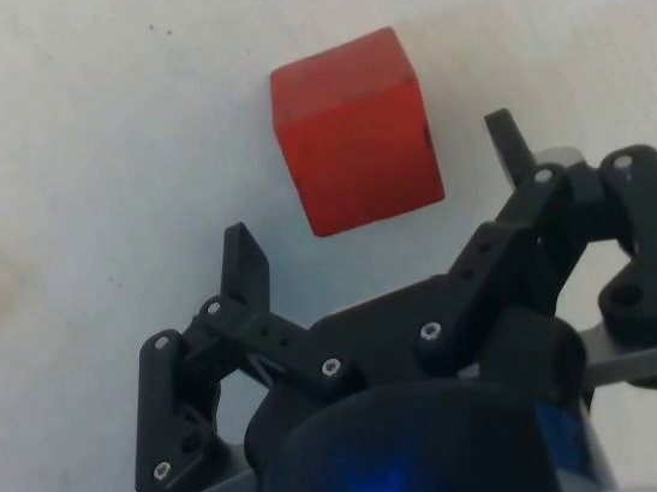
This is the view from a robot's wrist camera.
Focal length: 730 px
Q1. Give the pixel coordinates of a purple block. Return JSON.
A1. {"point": null}

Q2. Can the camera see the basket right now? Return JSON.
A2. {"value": false}

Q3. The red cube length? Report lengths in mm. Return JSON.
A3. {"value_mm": 66}

